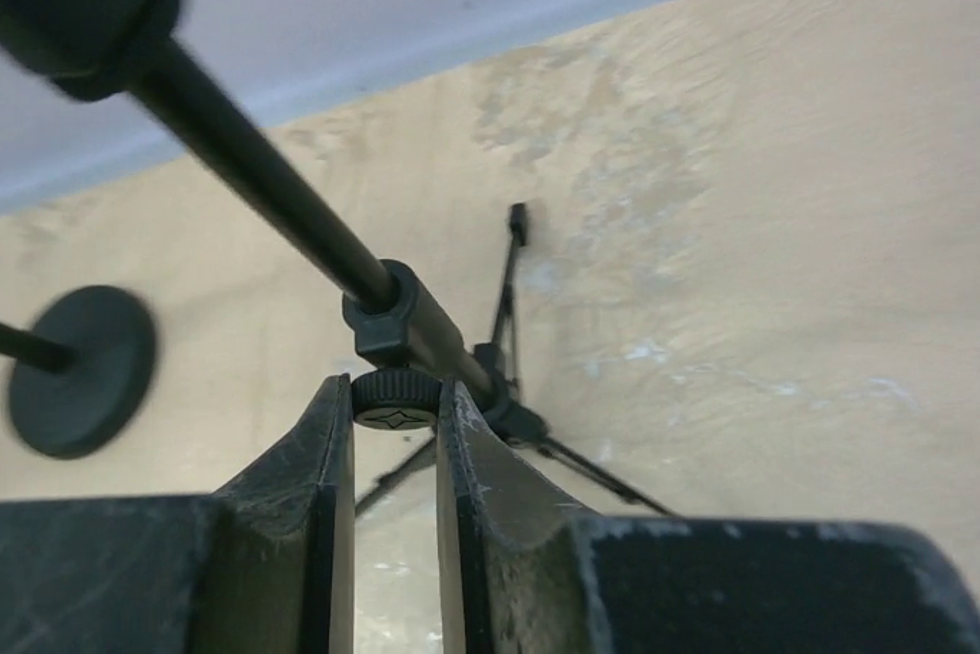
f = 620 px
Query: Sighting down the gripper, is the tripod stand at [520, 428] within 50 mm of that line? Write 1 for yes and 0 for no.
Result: 0
